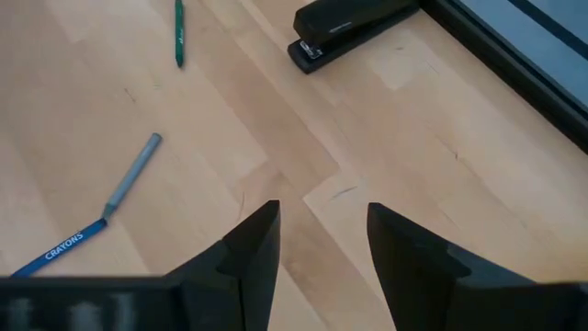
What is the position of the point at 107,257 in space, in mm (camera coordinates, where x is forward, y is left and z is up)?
(250, 157, -80)

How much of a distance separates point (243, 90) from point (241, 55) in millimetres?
42

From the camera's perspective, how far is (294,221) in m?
0.261

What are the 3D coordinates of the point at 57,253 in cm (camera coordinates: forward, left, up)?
(24.8, 19.8, -7.6)

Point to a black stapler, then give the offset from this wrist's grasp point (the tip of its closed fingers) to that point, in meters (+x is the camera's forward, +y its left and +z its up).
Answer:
(354, 22), offset (0.173, -0.048, 0.152)

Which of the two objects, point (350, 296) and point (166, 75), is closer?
point (350, 296)

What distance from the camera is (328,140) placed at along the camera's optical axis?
0.936 ft

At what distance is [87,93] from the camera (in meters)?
0.298

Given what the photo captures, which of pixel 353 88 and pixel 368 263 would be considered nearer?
pixel 368 263

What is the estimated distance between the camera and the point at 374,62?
0.313m

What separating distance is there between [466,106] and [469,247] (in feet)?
0.457

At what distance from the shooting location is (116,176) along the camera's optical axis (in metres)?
0.272

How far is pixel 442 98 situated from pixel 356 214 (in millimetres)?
151

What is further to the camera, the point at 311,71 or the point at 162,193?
the point at 311,71

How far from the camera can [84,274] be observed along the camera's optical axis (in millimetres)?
246

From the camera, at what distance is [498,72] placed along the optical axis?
30.7 cm

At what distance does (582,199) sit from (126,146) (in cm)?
42.6

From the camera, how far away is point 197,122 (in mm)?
290

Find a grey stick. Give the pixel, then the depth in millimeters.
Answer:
(133, 175), 270 millimeters

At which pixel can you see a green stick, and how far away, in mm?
(177,33), 320 mm

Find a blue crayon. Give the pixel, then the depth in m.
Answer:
[60, 247], 0.250 m
